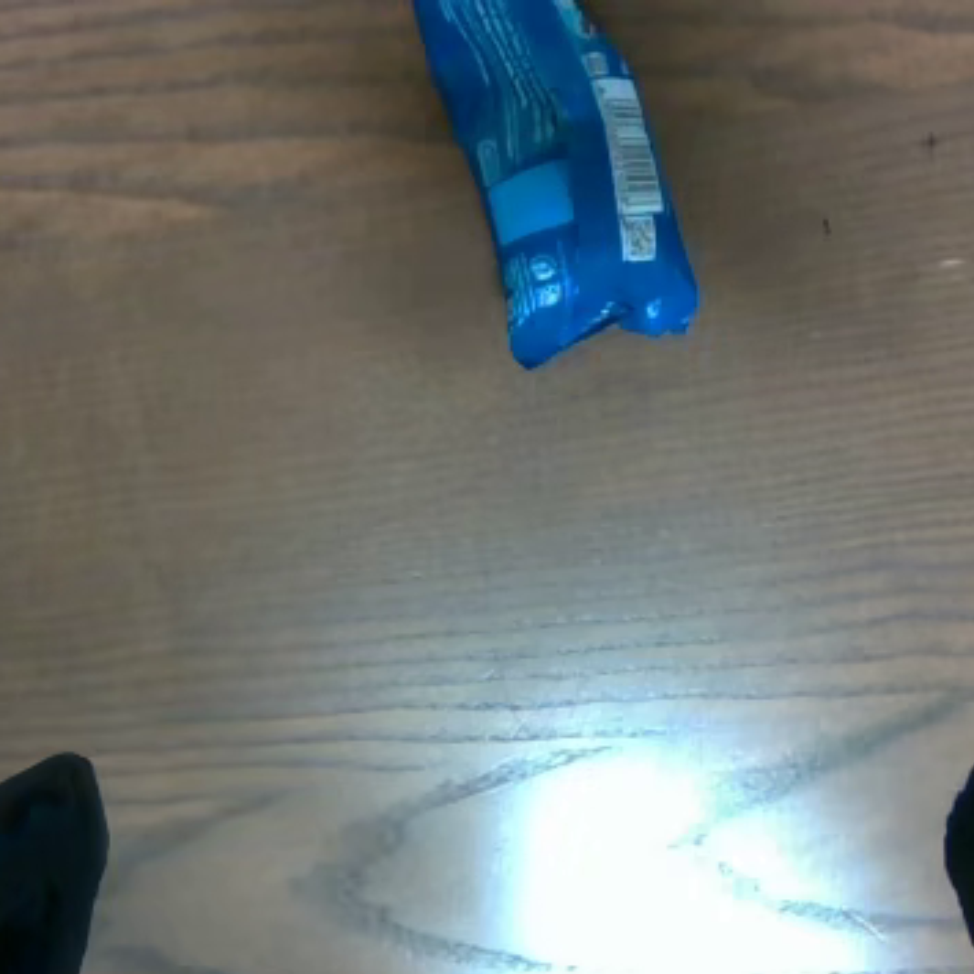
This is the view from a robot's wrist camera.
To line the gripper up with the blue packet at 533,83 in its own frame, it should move 0.4 centimetres to the right and 6.7 centimetres up.
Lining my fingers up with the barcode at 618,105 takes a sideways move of 2.6 centimetres to the right.
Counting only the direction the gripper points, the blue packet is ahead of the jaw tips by 18.5 centimetres.
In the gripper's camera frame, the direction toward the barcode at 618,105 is up.
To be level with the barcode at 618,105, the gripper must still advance 18.3 centimetres.
